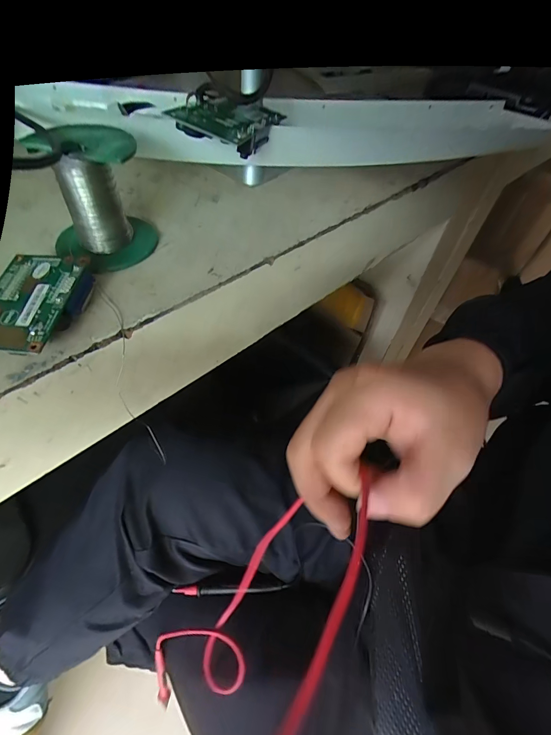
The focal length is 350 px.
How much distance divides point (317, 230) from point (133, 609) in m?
0.382

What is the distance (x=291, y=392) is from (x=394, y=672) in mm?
405

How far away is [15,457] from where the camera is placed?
0.208 meters

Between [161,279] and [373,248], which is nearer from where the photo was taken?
[161,279]

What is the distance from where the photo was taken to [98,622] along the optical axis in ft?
1.087

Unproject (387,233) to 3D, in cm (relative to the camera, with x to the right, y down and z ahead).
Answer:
(11.1, -13.3, 34.7)

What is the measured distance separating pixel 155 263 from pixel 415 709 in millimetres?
360

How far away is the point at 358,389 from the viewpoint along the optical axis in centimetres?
17.4

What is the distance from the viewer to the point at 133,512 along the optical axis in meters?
0.324

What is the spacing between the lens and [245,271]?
253mm

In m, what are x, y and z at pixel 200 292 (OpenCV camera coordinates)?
(-0.051, -0.051, 0.236)

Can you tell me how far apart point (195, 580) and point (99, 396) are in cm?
23.9

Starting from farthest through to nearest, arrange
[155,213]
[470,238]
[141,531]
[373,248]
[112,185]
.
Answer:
[470,238] → [373,248] → [141,531] → [155,213] → [112,185]

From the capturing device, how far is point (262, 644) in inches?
12.23

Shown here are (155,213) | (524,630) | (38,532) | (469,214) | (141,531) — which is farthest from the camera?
(469,214)

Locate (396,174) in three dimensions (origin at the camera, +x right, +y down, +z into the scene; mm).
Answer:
(114, -181, 328)

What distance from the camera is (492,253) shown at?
2.728ft

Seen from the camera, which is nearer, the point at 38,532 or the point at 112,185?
the point at 112,185

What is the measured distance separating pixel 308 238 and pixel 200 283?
99 mm

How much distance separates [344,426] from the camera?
0.170m

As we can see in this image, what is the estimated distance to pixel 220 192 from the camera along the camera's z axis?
0.310 metres

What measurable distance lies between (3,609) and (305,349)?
19.52 inches

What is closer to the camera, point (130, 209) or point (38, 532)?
point (130, 209)
